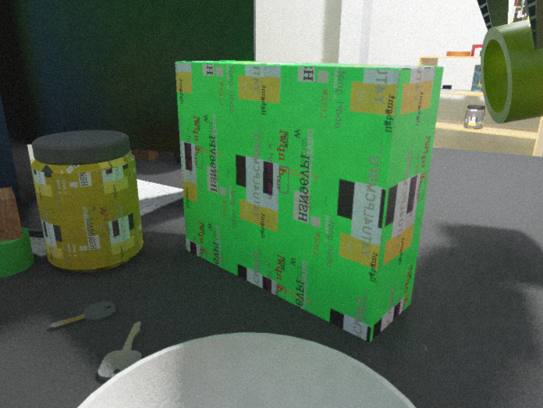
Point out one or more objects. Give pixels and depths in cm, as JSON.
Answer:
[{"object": "cylinder", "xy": [4, 257], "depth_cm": 34.8}, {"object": "box", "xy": [310, 179], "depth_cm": 27.9}, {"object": "key", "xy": [90, 315], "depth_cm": 29.9}]

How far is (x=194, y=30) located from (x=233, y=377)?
0.321m

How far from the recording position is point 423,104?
0.834 feet

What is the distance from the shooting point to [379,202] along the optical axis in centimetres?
24.8

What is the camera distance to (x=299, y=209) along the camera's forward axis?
0.293 meters

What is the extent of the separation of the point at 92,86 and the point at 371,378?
1.302 ft

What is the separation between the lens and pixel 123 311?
309 mm

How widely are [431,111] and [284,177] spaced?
0.342 ft

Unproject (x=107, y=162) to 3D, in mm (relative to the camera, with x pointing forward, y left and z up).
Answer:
(338, 134, 34)

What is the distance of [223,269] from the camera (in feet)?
1.219

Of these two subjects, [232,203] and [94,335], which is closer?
[94,335]

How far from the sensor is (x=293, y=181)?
0.950 feet

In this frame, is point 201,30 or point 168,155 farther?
point 168,155

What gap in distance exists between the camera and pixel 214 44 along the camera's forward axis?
0.405 m

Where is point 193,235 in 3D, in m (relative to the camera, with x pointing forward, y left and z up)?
(0.390, 0.074, -0.030)

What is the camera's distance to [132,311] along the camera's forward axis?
310mm

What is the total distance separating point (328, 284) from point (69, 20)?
1.216 ft

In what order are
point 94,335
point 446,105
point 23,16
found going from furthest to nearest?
point 446,105 > point 23,16 > point 94,335
